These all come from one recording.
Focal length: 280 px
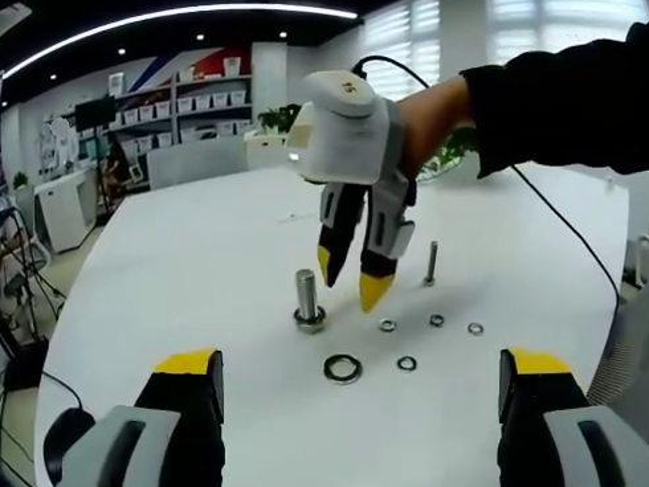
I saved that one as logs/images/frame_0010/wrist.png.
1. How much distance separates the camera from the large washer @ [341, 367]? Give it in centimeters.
The large washer @ [341, 367] sits about 23.9 cm away.
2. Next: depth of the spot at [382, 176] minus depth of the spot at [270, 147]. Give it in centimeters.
-259.2 cm.
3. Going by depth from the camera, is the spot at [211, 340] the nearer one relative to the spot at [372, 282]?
no
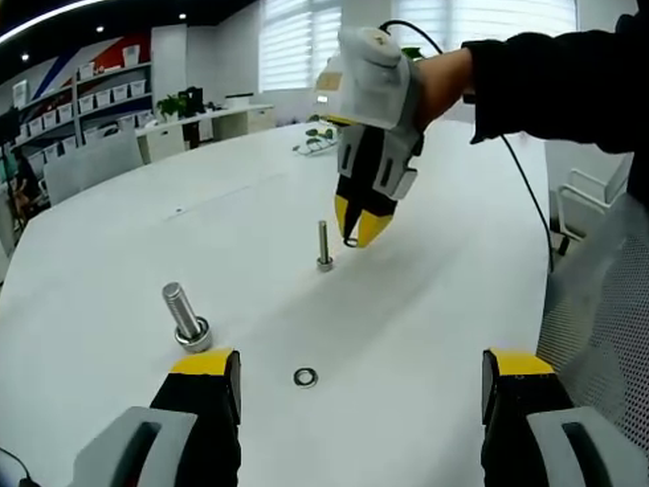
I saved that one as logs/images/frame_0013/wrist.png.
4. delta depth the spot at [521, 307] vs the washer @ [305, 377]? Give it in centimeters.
About 3.7 cm further away.
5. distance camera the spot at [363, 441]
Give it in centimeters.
It's about 15.6 cm away.
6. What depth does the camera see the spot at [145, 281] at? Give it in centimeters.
Roughly 31.1 cm.
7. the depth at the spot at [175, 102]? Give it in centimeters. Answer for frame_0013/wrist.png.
It's roughly 267.8 cm from the lens.
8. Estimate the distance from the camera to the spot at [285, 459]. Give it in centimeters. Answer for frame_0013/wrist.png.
Maybe 14.5 cm.
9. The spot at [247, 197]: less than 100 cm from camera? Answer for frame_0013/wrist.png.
yes
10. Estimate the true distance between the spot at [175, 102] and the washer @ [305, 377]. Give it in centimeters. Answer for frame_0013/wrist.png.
Roughly 351.4 cm.
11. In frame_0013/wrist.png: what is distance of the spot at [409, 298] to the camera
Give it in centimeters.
Close to 27.5 cm.
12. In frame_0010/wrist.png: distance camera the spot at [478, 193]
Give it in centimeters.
Approximately 71.8 cm.
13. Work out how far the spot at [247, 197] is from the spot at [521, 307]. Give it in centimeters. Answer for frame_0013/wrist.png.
About 48.4 cm, straight-line.
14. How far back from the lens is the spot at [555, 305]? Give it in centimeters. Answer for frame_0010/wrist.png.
26.8 cm.
